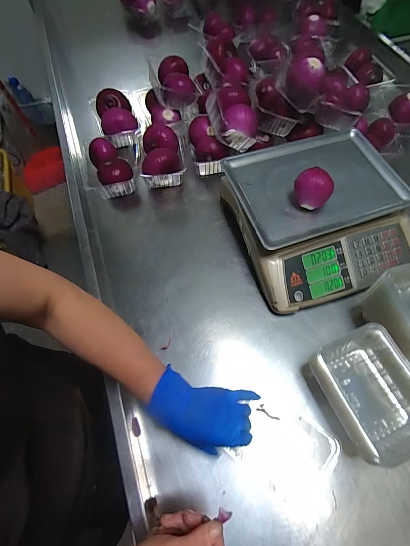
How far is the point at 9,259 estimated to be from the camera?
33.8 cm

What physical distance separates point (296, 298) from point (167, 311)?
10.39 inches

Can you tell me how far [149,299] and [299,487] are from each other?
43.2 centimetres

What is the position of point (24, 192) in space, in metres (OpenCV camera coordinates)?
(-1.262, -0.553, 2.169)

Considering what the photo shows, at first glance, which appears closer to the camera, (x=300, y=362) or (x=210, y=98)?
(x=300, y=362)

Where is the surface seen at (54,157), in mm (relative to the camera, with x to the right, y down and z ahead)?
(-1081, -829, 2239)

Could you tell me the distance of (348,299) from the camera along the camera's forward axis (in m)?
0.595

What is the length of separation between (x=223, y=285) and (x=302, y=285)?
16.5 centimetres

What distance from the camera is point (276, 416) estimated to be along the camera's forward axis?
469 mm

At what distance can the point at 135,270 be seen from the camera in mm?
654

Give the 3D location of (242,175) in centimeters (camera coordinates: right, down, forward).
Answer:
(8.5, -20.7, 63.4)

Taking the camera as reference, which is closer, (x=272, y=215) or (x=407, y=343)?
(x=407, y=343)

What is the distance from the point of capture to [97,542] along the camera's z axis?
0.376 metres

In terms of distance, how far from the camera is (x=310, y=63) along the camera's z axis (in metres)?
0.661

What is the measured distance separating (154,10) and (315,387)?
1849 mm

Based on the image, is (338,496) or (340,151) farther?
(340,151)

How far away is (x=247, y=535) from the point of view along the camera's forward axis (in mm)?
396

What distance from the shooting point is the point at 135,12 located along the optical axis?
1514mm

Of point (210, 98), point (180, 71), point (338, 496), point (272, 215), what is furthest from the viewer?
point (180, 71)

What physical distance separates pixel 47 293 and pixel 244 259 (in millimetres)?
406

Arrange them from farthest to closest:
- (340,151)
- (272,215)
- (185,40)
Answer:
(185,40)
(340,151)
(272,215)

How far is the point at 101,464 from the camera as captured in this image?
42.3 centimetres

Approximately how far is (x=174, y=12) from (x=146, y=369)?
186.8cm
